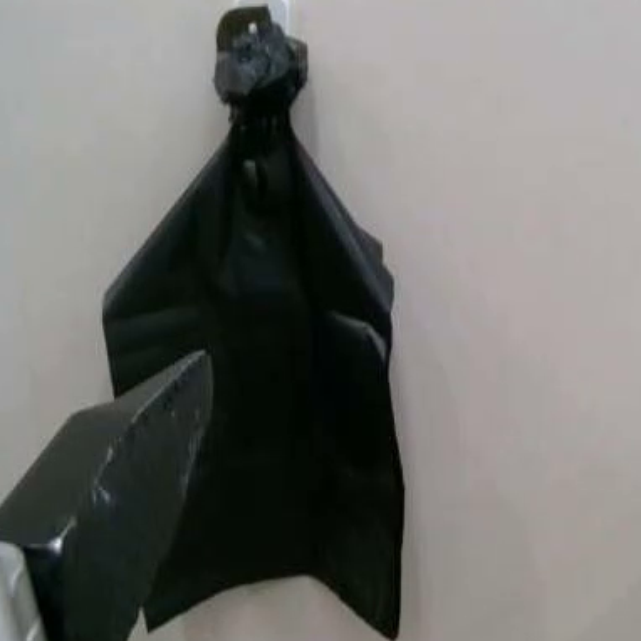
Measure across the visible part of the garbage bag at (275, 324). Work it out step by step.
Actual span ~ 24.9 cm
Edge pixels: (105, 334), (390, 318)
Span in pixels = sqrt((390 - 105)**2 + (334 - 318)**2) = 285 px
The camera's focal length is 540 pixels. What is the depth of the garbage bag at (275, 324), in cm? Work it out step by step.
Distance from the camera = focal length * actual span / span in pixels = 540 * 24.9 / 285 = 47.2 cm
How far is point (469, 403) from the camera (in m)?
0.547
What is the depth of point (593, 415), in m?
0.545
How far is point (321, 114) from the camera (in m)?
0.501
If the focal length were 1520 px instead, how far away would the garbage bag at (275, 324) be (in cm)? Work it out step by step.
Distance from the camera = focal length * actual span / span in pixels = 1520 * 24.9 / 285 = 132.8 cm
